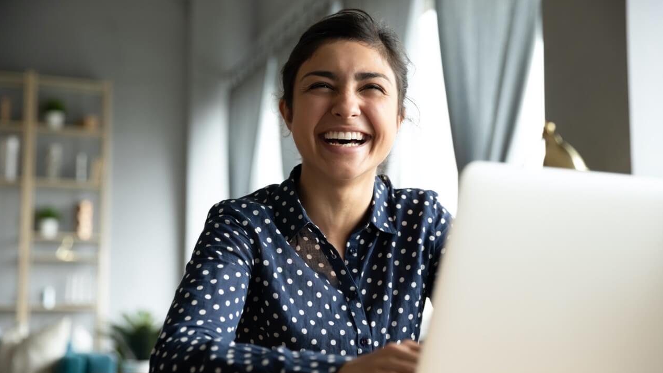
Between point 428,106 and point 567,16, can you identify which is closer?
point 567,16

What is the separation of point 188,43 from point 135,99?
29.8 inches

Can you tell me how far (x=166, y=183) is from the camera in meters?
6.84

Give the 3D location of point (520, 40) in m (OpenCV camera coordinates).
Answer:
(0.70, -0.54, 2.65)

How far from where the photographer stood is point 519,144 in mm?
2691

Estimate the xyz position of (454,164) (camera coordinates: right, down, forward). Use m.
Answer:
(0.59, -0.11, 3.42)

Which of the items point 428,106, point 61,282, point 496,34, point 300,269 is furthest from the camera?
point 61,282

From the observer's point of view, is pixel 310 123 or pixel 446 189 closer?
pixel 310 123

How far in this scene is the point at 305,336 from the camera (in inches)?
46.8

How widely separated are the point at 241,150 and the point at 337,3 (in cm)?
205

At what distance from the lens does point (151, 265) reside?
668 centimetres

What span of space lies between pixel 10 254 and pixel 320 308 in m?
5.71

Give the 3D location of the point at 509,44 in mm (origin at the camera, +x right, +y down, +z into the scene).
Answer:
(671, -535, 2699)

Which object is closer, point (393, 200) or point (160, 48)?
point (393, 200)

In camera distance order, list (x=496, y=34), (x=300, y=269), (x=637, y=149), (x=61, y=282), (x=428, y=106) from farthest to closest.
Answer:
(x=61, y=282)
(x=428, y=106)
(x=496, y=34)
(x=637, y=149)
(x=300, y=269)

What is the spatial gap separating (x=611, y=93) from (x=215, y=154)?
5079 millimetres

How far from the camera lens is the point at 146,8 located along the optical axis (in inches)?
271

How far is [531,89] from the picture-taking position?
2.75 m

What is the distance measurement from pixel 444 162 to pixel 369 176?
2.23 meters

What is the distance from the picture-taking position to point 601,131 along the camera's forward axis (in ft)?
6.47

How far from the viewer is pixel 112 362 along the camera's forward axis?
14.1 ft

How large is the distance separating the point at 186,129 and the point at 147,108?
416mm

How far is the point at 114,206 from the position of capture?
664 cm
